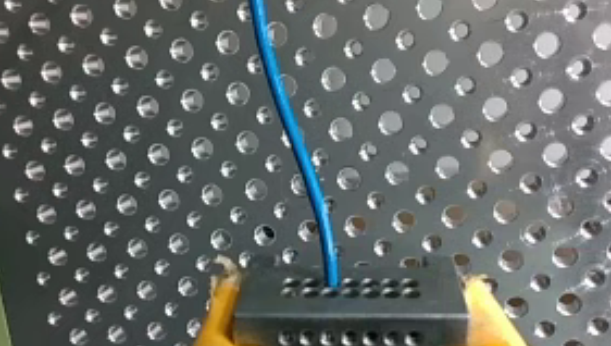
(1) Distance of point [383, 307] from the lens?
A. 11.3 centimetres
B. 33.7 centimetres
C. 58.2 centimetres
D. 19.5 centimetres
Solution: A. 11.3 centimetres
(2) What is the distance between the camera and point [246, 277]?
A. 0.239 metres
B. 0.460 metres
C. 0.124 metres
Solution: C. 0.124 metres
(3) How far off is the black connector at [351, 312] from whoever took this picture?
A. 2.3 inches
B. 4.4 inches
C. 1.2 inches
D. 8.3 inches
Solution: B. 4.4 inches
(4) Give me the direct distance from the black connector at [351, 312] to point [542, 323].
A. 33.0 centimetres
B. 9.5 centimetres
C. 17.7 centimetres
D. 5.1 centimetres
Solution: C. 17.7 centimetres
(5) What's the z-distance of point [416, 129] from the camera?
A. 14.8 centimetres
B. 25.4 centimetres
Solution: B. 25.4 centimetres
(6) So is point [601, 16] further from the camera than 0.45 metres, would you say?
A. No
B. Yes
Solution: A. No
